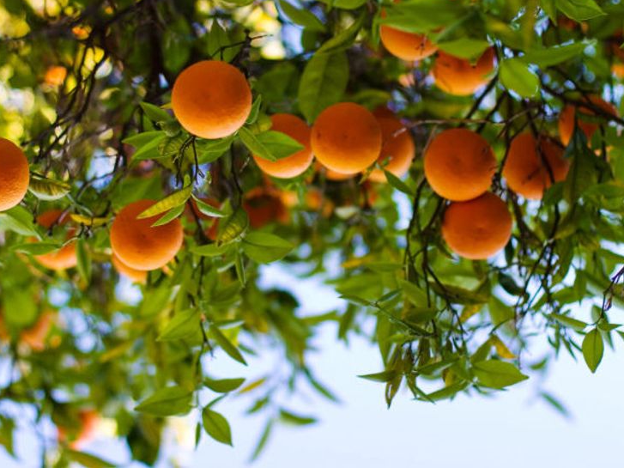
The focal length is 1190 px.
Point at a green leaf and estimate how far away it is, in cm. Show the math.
Location: (323, 83)
Edge pixels: (304, 116), (340, 51)
Size in pixels = √((340 − 304)² + (116 − 51)²) = 74 px
Actual size ≈ 7.3 cm
Depth = focal length × actual size ÷ size in pixels = 1190 × 7.3 ÷ 74 = 117.4 cm
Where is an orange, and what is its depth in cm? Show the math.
Location: (211, 99)
Edge pixels: (172, 93), (251, 106)
Size in pixels = √((251 − 172)² + (106 − 93)²) = 80 px
Actual size ≈ 6.8 cm
Depth = focal length × actual size ÷ size in pixels = 1190 × 6.8 ÷ 80 = 101.2 cm
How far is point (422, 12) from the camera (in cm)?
84.9
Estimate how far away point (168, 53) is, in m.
1.327
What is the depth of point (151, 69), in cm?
136.8
